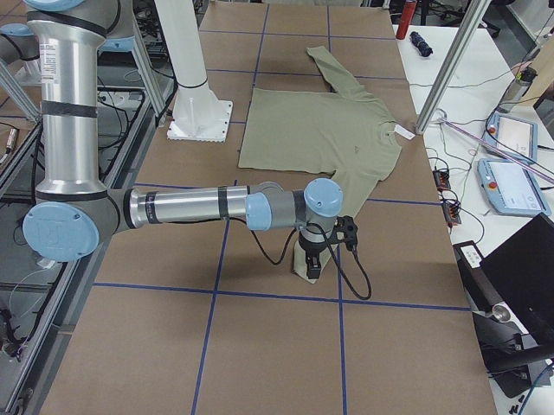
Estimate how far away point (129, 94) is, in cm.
277.0
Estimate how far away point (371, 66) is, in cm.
176.1
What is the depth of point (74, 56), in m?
0.54
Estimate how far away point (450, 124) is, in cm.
163.0
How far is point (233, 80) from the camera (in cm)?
166.1
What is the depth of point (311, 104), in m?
1.56
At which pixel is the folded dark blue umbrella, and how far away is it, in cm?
(417, 41), 204.0 cm
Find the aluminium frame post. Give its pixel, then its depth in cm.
(474, 14), 102.0 cm
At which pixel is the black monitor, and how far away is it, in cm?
(521, 269), 86.4 cm
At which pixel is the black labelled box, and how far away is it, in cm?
(483, 297), 106.5 cm
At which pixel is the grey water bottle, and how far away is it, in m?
(518, 87), 1.569 m
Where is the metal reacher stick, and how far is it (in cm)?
(493, 147), 150.3 cm
